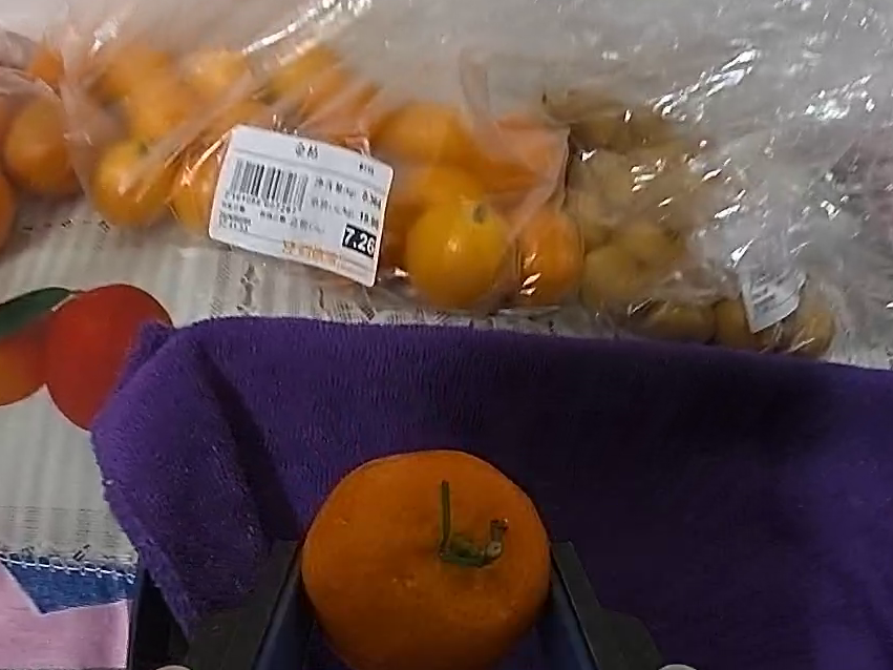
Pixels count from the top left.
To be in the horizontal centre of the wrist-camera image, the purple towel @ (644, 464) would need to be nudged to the left.
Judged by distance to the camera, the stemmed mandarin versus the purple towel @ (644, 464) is closer.
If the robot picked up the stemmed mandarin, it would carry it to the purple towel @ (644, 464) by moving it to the right in the frame.
